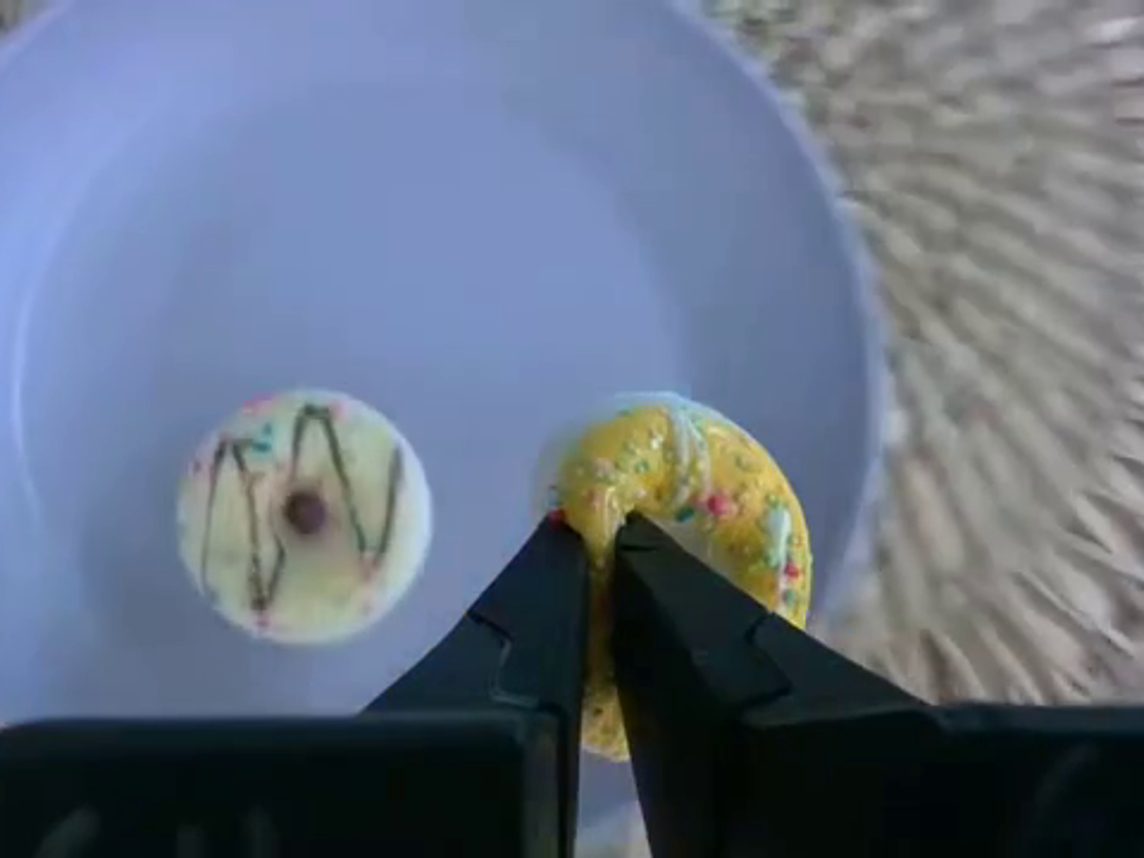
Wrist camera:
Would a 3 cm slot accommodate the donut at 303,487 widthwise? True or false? False.
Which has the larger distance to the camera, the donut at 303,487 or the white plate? white plate
